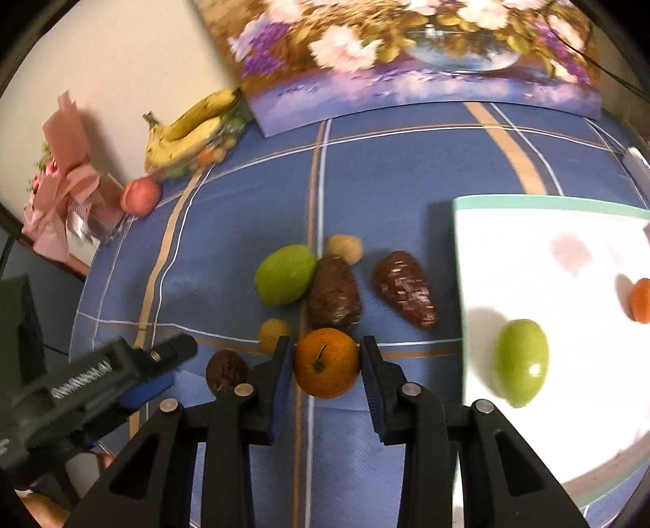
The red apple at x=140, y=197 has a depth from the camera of 34 cm.
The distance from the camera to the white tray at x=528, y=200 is 14 cm.
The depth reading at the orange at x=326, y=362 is 11 cm.
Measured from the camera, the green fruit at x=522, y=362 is 10 cm away.
